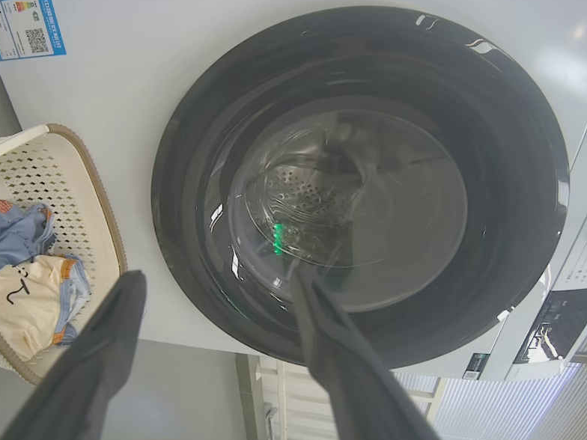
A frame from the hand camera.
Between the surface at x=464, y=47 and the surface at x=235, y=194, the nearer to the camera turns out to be the surface at x=464, y=47.
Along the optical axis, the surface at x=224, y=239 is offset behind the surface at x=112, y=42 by 0.13 m.
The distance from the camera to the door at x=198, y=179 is 0.43 m.
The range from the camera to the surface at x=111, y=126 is 0.42 m.
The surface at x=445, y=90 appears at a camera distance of 0.38 m.
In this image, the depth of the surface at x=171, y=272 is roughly 0.50 m.
